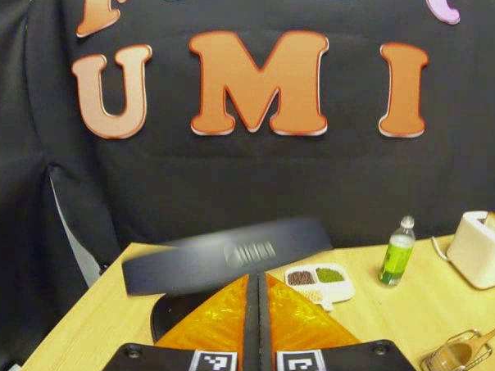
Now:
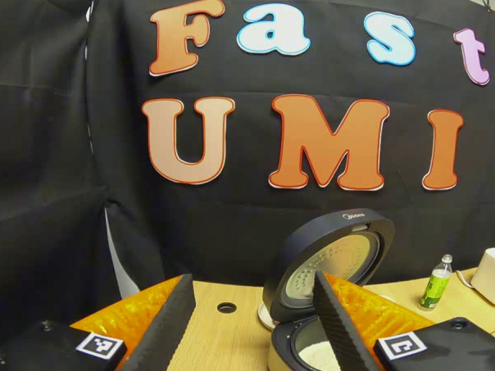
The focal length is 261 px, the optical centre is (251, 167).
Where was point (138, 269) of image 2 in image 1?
[86, 234]
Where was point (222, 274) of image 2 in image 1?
[162, 236]
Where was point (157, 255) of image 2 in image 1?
[108, 219]
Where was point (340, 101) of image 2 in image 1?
[267, 36]
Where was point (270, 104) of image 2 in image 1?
[188, 45]
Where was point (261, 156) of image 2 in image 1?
[184, 102]
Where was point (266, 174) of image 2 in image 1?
[189, 119]
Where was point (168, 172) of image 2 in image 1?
[97, 128]
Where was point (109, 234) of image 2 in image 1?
[56, 199]
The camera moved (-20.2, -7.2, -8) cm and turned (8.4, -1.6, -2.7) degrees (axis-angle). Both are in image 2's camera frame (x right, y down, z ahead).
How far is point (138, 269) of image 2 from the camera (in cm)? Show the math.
In image 1: (86, 234)
Lens distortion: too large to triangulate
Depth ≈ 98.0 cm
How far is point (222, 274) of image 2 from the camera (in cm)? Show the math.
In image 1: (162, 236)
Lens distortion: too large to triangulate
Depth ≈ 92.5 cm
